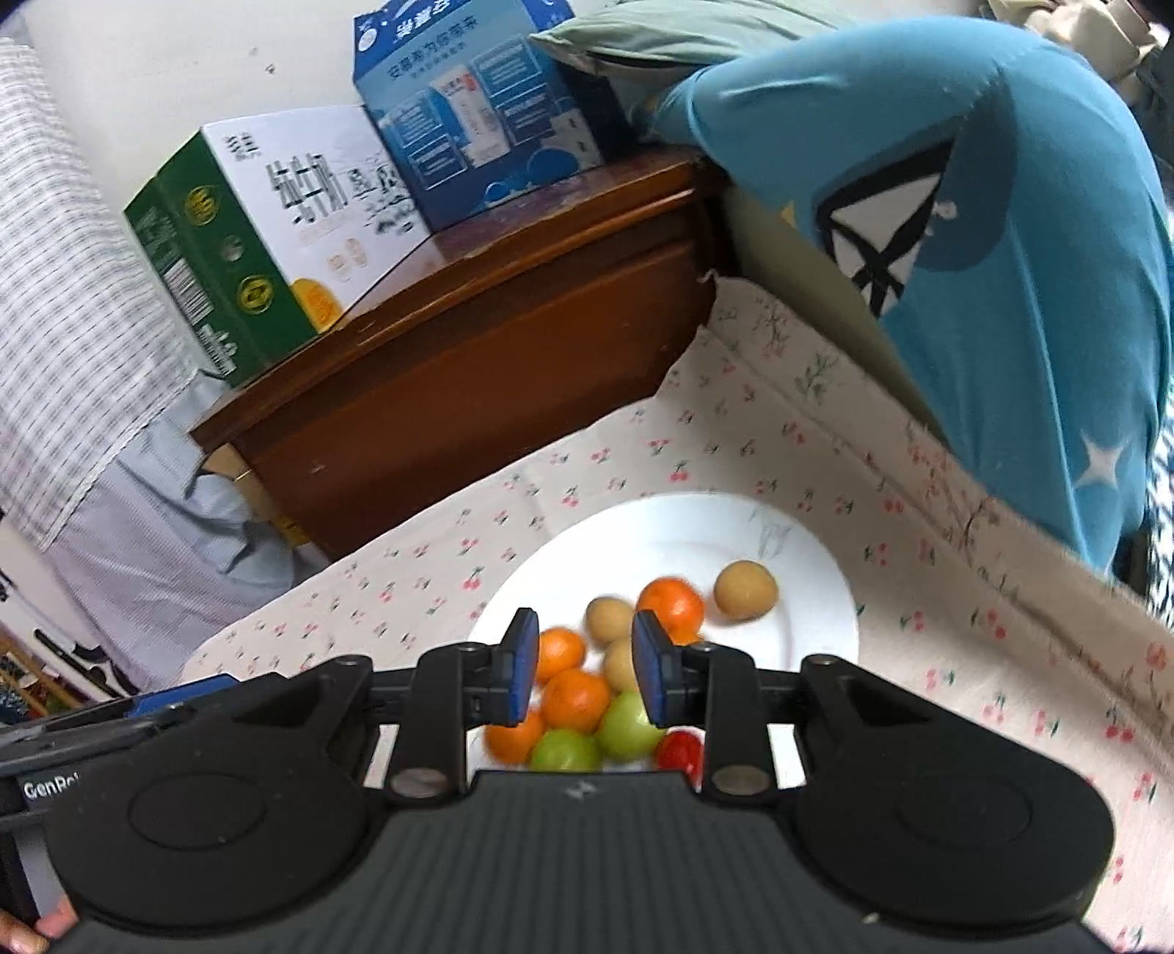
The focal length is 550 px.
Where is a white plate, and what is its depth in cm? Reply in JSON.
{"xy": [674, 534], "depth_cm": 30.4}
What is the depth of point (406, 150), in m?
0.518
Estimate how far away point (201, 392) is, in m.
0.649
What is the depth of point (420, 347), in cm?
39.2
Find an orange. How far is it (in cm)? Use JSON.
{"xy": [577, 697], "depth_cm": 22.7}
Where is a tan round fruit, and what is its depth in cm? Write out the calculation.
Position in the image: (743, 591)
Edge pixels: (723, 613), (767, 569)
Span in pixels = sqrt((767 - 723)**2 + (613 - 569)**2) = 62 px
Real span ~ 2.9 cm
Distance = focal length * real span / span in pixels = 550 * 2.9 / 62 = 25.7 cm
